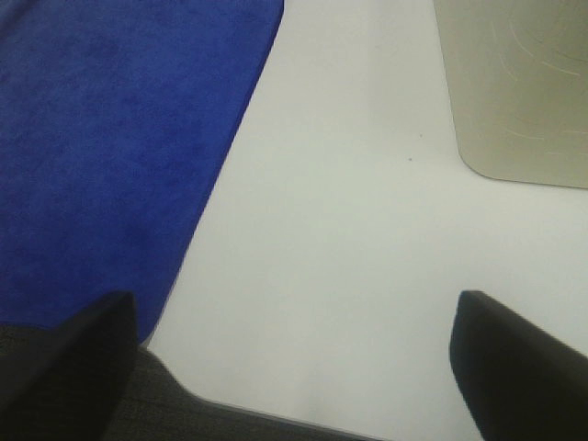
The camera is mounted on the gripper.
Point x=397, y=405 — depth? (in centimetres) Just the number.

30.2

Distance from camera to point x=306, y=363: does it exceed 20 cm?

yes

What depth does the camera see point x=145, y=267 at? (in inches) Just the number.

13.4

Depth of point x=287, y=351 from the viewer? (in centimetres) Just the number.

31.6

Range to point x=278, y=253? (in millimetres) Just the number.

355

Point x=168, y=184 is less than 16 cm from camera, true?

no

